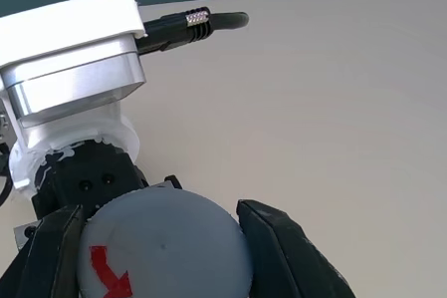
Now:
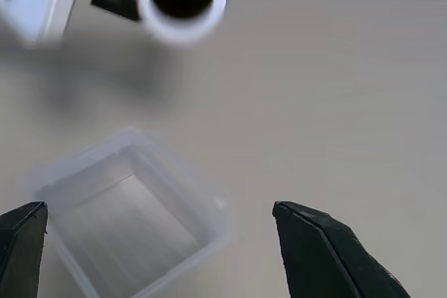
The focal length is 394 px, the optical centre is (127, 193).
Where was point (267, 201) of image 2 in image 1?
out of view
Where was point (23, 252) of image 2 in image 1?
on the gripper
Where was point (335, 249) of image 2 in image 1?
on the gripper
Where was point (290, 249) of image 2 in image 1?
on the gripper
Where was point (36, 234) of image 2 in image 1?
on the gripper
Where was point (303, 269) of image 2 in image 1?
on the gripper
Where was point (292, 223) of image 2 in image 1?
on the gripper
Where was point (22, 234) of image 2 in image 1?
on the gripper
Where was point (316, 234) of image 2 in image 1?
on the gripper
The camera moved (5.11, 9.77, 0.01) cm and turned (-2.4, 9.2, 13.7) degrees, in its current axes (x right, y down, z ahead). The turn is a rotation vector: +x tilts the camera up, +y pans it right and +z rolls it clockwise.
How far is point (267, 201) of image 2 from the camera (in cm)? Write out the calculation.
Same point in image 1: out of view, so can't triangulate
Estimated depth ≈ 30.5 cm
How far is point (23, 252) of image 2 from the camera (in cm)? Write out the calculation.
Same point in image 1: it moves with the camera, so can't triangulate
Estimated depth ≈ 10.1 cm
